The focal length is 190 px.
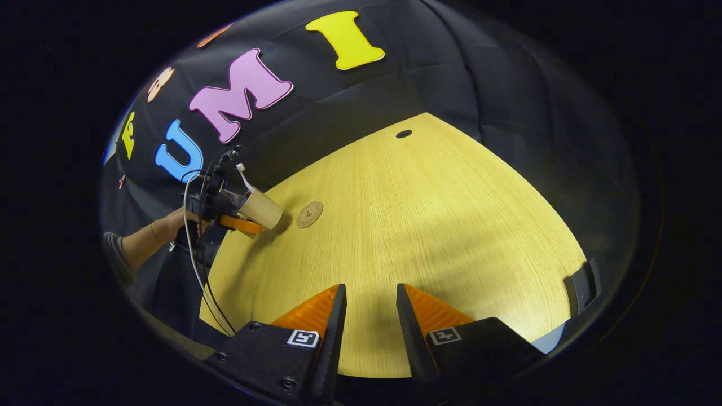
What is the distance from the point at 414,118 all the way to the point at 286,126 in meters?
0.466

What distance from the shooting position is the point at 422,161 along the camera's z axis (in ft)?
1.211

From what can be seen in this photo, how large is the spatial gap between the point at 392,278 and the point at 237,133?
0.745m

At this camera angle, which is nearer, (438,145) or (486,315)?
(486,315)

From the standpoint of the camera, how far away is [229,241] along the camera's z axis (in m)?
0.677

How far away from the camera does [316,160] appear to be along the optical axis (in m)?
0.718

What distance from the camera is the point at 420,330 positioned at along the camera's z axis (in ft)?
0.250

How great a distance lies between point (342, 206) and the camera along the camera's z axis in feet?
1.324

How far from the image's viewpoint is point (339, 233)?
1.122 ft

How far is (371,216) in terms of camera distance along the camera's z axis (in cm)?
33.1

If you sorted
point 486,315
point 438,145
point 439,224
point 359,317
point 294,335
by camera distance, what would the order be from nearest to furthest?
point 294,335
point 486,315
point 359,317
point 439,224
point 438,145

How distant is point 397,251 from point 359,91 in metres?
0.579

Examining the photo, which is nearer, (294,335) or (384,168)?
(294,335)

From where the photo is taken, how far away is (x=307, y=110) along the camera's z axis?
52.9cm

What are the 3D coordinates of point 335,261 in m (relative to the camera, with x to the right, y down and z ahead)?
(-0.045, 0.104, 0.296)

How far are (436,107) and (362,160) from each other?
38.3 cm

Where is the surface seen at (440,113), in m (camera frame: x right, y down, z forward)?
(0.300, -0.408, 0.548)

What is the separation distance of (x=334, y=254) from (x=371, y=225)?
88 mm

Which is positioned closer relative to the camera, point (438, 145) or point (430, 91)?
point (438, 145)

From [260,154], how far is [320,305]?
73.1cm

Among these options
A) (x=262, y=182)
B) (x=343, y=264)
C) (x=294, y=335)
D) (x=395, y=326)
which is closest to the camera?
(x=294, y=335)

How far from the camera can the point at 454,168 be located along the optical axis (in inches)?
11.76

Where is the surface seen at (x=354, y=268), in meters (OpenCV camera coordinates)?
(-0.011, 0.105, 0.267)
